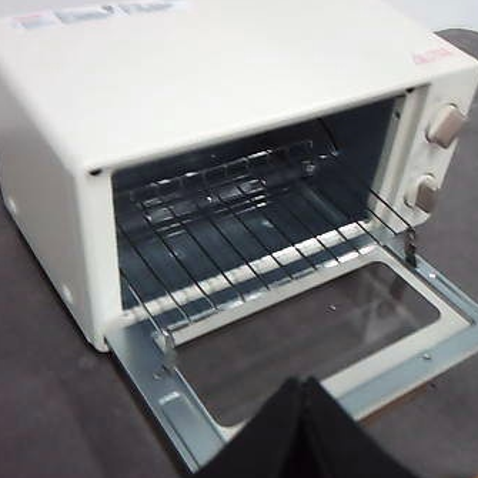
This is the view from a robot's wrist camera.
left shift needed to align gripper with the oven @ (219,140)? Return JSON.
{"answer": true}
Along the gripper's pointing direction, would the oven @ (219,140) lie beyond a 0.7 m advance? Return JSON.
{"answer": false}
